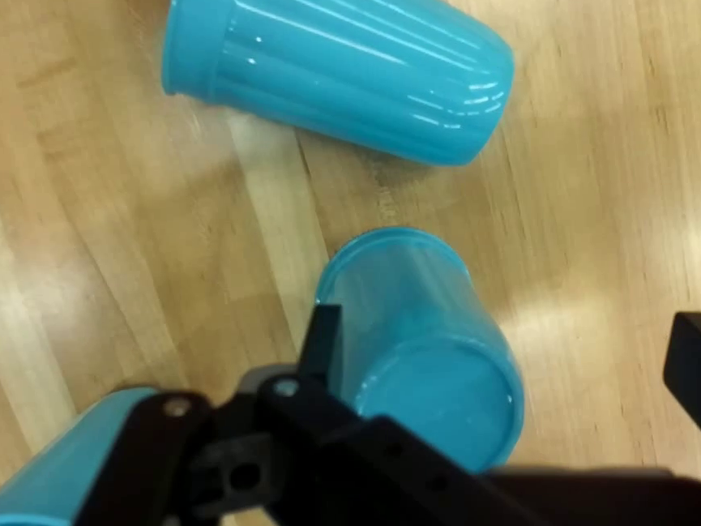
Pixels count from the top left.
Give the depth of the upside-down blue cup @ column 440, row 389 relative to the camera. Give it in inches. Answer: About 6.7 in.
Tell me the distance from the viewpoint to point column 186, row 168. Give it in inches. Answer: About 10.8 in.
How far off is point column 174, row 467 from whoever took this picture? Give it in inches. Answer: About 3.6 in.
